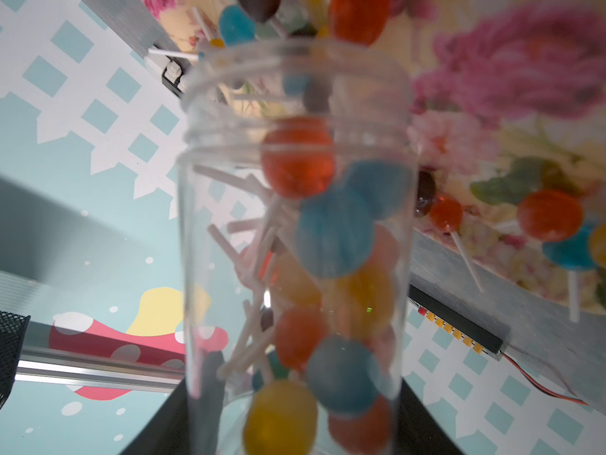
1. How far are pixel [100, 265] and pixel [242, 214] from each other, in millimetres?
The Euclidean distance from pixel [100, 265] to pixel [242, 214] measures 458 mm.
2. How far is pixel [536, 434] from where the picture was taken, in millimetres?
The distance from the camera to pixel [536, 434] is 413 mm.
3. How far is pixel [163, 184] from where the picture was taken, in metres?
The estimated depth of pixel [163, 184] from the camera is 0.399 m.
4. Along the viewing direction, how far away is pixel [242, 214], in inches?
Pixel [242, 214] has a depth from the camera of 2.2 in.
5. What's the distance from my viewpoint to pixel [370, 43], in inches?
Measured from the camera, pixel [370, 43] is 2.8 in away.
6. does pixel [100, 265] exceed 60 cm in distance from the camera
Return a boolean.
false
